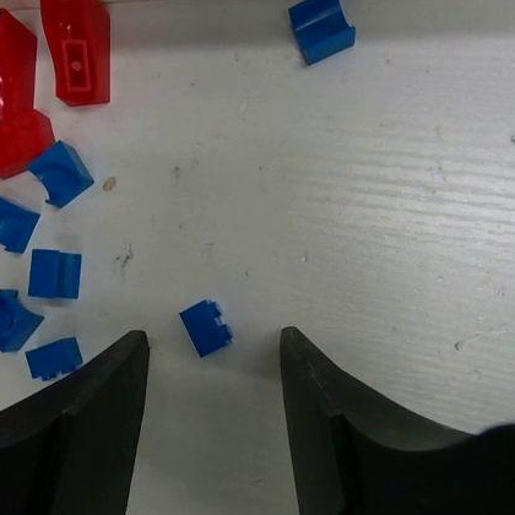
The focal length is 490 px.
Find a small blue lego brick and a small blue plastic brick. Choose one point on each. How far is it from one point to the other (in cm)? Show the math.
Small blue lego brick: pixel (319, 25), depth ≈ 14.8 cm
Small blue plastic brick: pixel (3, 321), depth ≈ 16.5 cm
Offset across the image ≈ 14.0 cm
Depth offset = 16.5 - 14.8 = 1.7 cm
Total distance = sqrt(offset across the image^2 + depth offset^2) = sqrt(14.0^2 + 1.7^2) = 14.1 cm
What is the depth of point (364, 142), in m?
0.15
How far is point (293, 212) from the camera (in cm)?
15.4
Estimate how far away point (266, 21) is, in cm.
15.8
